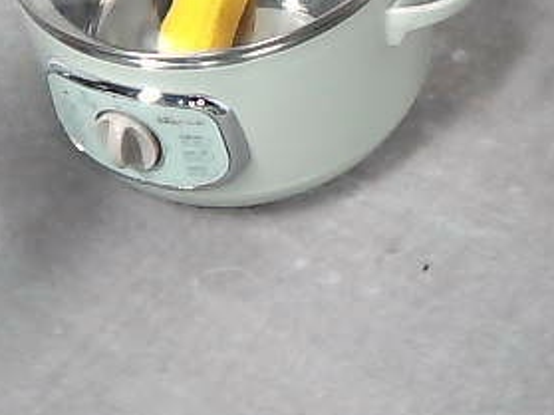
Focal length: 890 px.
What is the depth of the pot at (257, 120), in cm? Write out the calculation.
Real size ≈ 21.9 cm
Edges: (30, 31), (431, 31)
Apparent size = 431 - 30 = 401 px
Depth = focal length × real size / apparent size = 890 × 21.9 / 401 = 48.6 cm
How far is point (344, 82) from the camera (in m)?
0.477
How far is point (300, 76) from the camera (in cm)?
46.0
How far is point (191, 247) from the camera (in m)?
0.553
